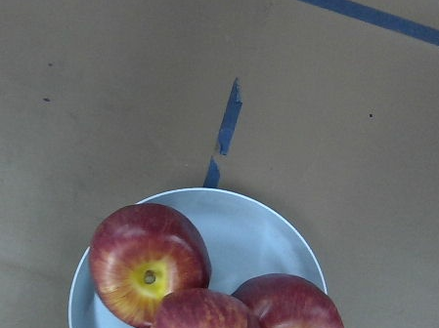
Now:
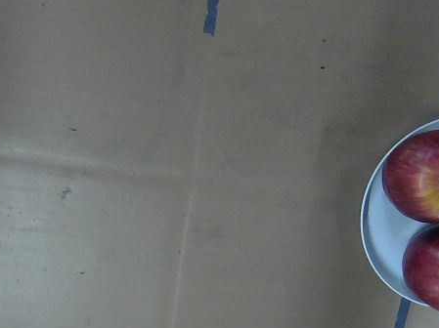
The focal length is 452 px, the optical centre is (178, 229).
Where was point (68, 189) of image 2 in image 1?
out of view
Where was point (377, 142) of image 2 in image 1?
[113, 205]
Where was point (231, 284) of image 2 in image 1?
out of view
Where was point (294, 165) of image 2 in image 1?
[4, 219]
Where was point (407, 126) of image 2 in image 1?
[152, 191]
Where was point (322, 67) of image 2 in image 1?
[45, 99]
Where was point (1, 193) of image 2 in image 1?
out of view
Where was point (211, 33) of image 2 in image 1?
out of view
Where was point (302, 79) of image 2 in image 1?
[19, 110]
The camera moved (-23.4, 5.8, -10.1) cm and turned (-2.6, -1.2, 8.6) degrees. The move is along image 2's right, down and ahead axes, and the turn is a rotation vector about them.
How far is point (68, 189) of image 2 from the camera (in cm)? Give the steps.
In image 1: out of view, so can't triangulate
Depth ≈ 44.2 cm
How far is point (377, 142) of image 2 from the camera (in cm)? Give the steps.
In image 1: (113, 205)
Lens distortion: small
Without the rotation = (113, 205) rotated by (2.6, 1.2, -8.6) degrees = (118, 194)
Disparity in x = 118 - 377 = -259 px
Pixels from centre = 118 - 178 = -60 px
Depth = (focal length * move right - pixels from centre * move ahead) / disparity = (452 * (-23.4) - (-60) * (-10.1)) / (-259) = (-10576.8 - 606) / (-259) = -11182.8 / (-259) = 43.2 cm
